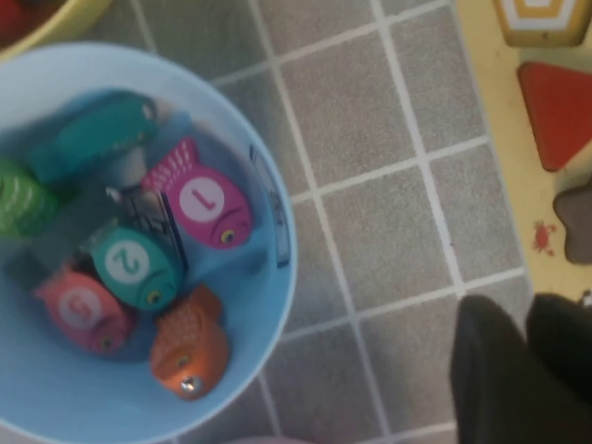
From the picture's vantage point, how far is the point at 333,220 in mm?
207

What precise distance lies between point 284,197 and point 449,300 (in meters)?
0.083

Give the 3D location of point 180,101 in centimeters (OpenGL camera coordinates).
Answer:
(-3.7, 3.9, -18.9)

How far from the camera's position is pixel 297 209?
0.681 feet

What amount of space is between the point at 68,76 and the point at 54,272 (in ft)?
0.214

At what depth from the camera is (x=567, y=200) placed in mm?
194

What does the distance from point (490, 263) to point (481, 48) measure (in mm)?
73

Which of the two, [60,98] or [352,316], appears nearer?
[60,98]

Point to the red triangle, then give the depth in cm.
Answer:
[565,108], 18.9 cm

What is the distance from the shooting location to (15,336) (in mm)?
192

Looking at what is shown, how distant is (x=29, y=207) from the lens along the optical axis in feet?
0.608

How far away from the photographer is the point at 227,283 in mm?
208

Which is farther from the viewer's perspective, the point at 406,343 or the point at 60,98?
the point at 406,343

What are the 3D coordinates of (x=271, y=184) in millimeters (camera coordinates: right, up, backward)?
(-7, 11, -170)

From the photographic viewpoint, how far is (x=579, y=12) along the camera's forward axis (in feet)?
0.636

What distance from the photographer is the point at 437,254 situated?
0.681 ft

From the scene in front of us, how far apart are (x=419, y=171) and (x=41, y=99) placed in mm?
126
